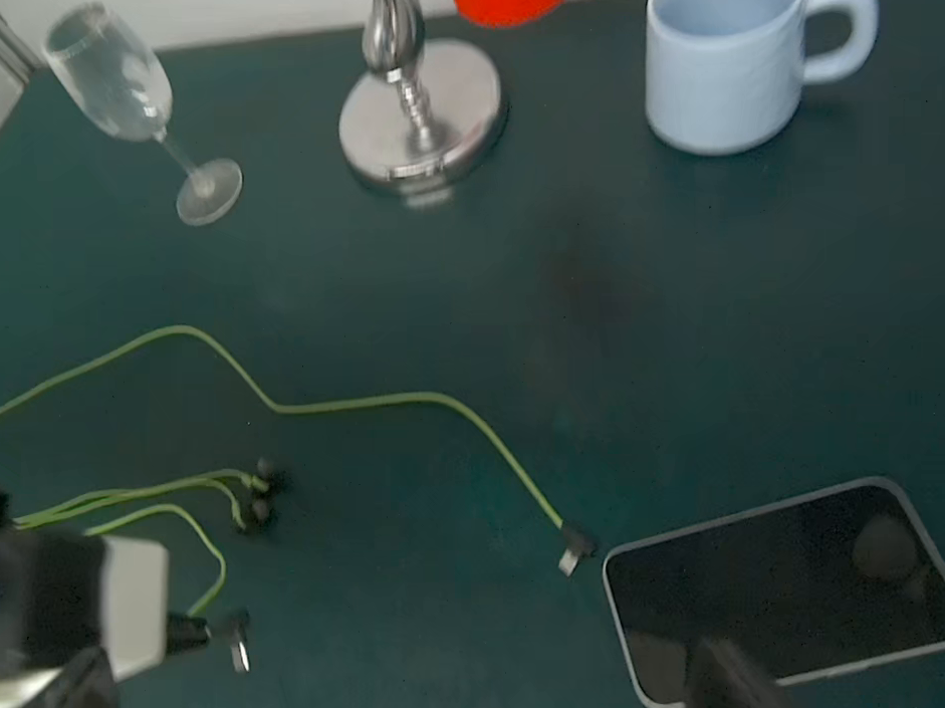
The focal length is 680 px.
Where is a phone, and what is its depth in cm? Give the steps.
Position in the image: (819, 578)
Opposite edges: (621, 639), (938, 554)
Apparent size = √((938 - 621)² + (639 - 554)²) = 328 px
Physical size ≈ 14.7 cm
Depth = focal length · physical size / apparent size = 680 · 14.7 / 328 = 30.5 cm
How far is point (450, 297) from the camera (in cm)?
47.4
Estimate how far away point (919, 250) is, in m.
0.379
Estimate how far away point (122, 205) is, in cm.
66.2
